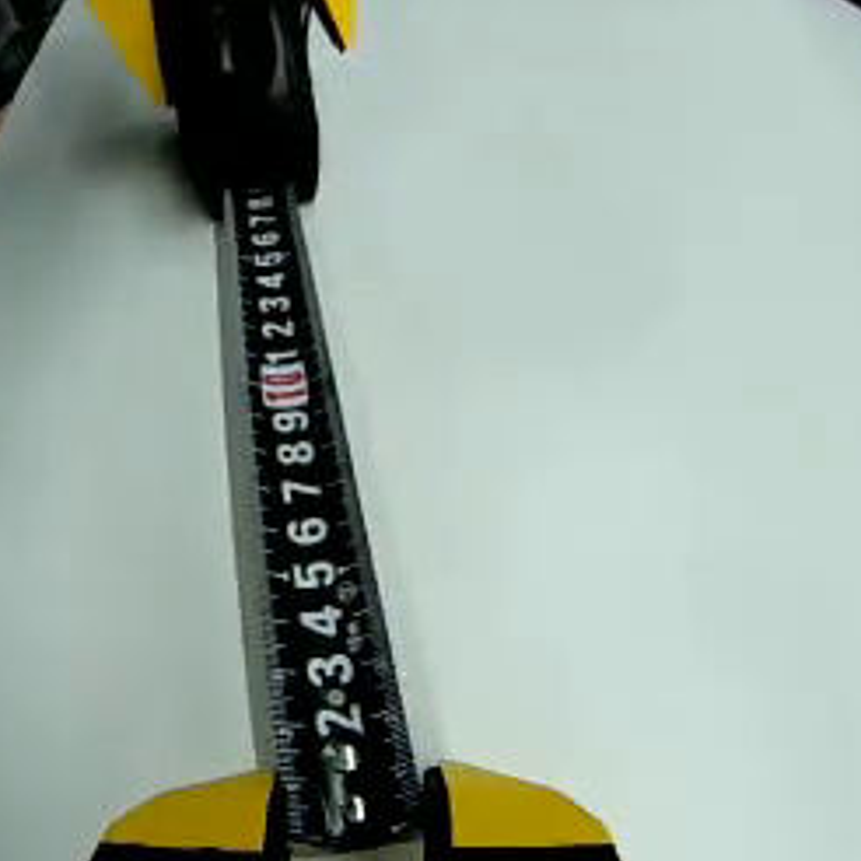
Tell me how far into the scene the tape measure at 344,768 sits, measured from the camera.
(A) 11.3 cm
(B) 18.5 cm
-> (A)
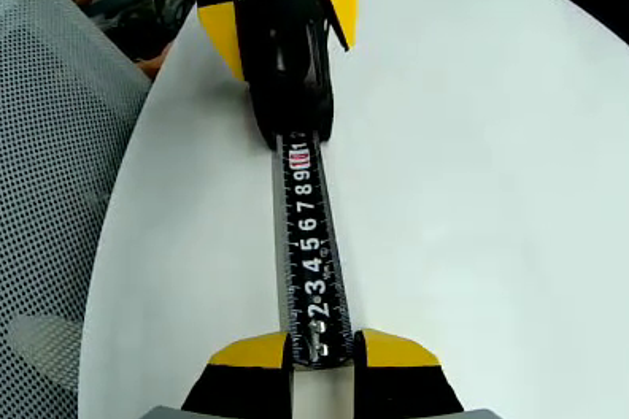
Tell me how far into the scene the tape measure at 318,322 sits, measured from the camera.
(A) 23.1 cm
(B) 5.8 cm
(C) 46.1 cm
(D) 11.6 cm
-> (D)
